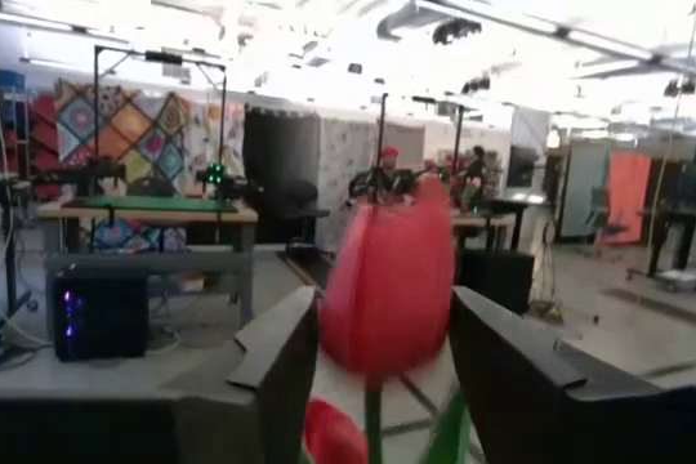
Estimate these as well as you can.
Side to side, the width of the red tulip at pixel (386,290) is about 3 cm.
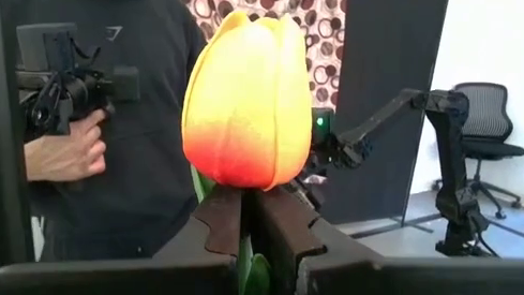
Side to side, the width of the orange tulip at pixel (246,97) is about 4 cm.
